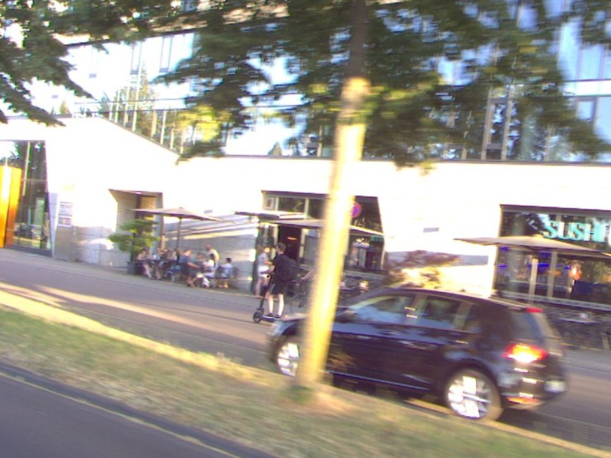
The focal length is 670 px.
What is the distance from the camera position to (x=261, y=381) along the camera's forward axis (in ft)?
27.5

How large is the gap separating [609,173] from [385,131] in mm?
11507

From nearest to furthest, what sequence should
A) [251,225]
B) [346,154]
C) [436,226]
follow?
1. [346,154]
2. [436,226]
3. [251,225]

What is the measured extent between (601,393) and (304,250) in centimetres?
1490

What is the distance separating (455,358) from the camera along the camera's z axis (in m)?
7.55

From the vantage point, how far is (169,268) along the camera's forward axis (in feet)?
90.3

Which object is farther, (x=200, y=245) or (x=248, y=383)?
(x=200, y=245)

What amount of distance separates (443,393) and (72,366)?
4137mm

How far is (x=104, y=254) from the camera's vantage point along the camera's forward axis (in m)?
32.2

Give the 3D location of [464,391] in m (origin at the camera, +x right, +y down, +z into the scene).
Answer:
(1.84, 1.82, 7.48)

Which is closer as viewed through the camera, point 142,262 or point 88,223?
point 142,262

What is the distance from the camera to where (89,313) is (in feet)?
50.4

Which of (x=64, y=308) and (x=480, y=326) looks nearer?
(x=480, y=326)

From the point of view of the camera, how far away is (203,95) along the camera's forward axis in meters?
9.09

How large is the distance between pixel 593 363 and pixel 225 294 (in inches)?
520

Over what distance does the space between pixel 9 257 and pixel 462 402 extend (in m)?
29.2

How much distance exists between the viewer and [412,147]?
9.25 m

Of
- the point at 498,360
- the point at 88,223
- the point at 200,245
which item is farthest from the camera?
the point at 88,223

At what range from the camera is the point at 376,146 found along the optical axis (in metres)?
9.99

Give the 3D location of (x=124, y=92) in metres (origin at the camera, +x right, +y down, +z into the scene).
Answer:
(-8.05, -5.93, 32.75)

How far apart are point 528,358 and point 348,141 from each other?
314 cm

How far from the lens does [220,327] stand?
49.1 feet

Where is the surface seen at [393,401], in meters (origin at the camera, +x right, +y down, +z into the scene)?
(1.14, 2.14, 8.46)
